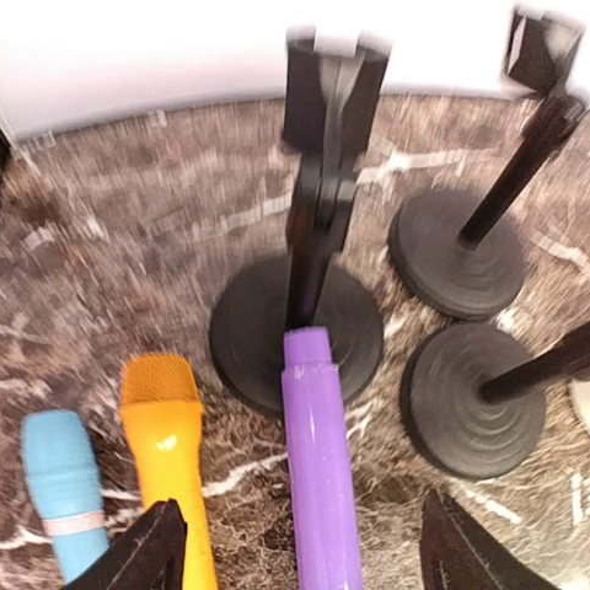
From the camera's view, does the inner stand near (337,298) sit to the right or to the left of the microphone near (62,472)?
right
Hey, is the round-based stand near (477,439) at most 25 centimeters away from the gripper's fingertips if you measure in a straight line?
yes
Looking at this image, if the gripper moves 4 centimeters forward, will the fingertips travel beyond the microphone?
no
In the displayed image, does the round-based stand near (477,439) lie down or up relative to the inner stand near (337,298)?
down
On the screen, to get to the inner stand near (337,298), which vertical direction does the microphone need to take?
up
